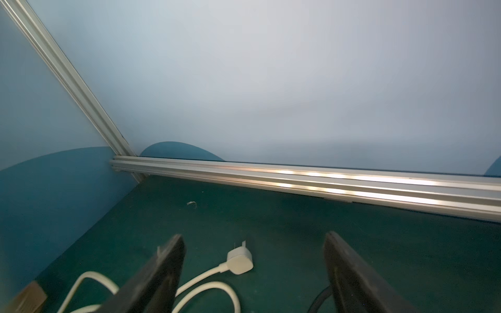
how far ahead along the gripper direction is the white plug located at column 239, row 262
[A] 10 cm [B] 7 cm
A
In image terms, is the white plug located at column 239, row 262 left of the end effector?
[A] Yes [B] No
A
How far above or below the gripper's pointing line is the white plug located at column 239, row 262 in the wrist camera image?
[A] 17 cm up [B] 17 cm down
B
